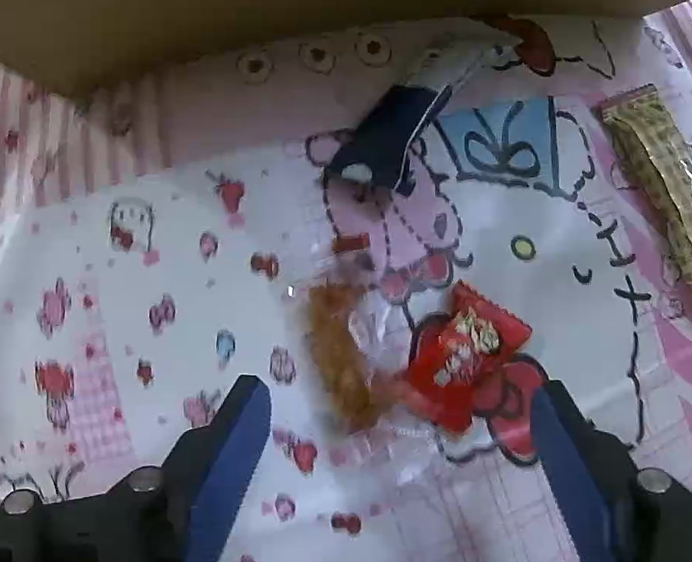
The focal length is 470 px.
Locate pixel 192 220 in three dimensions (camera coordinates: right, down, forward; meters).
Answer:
(-0.049, -0.019, 0.143)

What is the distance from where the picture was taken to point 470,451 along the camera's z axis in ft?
0.45

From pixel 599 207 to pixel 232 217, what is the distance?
0.13 m

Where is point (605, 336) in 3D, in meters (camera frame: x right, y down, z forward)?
(0.092, 0.021, 0.150)

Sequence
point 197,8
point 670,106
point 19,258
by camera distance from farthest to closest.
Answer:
1. point 670,106
2. point 19,258
3. point 197,8

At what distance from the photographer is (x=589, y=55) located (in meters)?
0.17

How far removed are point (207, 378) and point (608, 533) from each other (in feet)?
0.37

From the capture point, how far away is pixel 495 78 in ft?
0.54

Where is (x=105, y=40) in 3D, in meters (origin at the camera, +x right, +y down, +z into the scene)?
(-0.072, -0.068, 0.112)

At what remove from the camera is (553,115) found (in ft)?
0.54

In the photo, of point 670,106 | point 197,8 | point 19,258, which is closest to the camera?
point 197,8

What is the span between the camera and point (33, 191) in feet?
0.45

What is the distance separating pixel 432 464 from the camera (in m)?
0.14

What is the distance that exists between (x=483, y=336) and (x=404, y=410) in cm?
3.3

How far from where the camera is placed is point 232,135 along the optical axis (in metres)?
0.15

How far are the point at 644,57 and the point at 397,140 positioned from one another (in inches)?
5.77

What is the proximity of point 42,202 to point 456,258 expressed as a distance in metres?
0.14

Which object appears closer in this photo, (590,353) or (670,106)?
(590,353)

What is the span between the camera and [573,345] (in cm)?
14.8

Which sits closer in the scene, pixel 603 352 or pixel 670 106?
pixel 603 352

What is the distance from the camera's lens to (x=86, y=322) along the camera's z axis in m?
0.13

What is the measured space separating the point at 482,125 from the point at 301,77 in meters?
0.07
